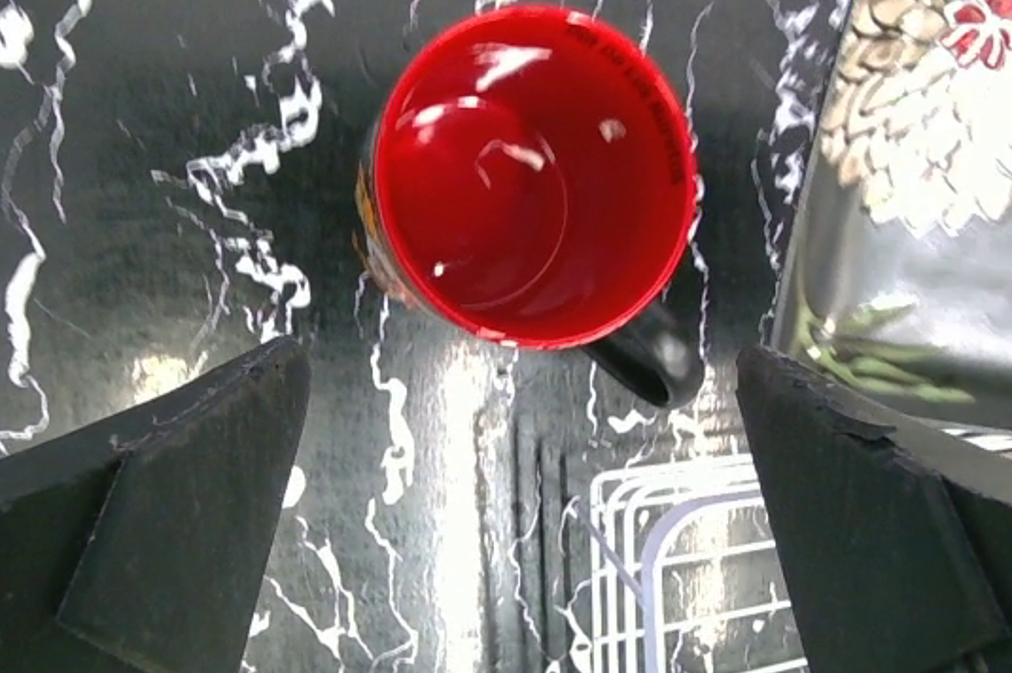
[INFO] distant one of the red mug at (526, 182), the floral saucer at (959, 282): The red mug
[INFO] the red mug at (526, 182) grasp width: 102 mm
